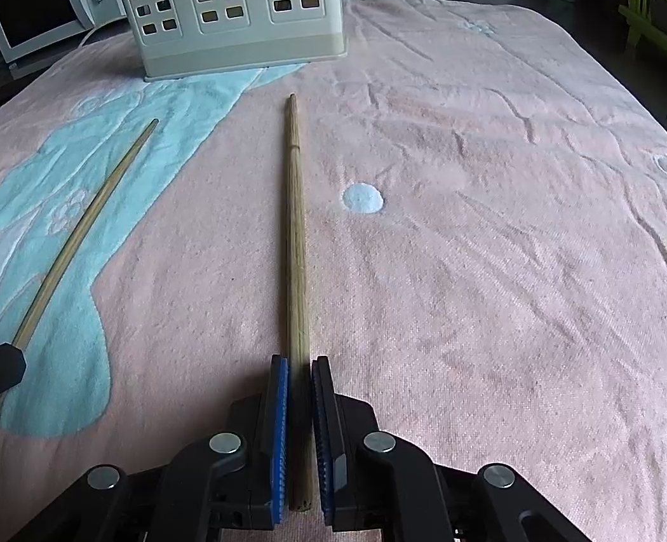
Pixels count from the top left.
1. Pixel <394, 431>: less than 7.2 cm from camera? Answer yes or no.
no
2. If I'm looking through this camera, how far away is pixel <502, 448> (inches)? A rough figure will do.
4
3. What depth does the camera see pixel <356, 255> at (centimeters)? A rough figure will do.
16
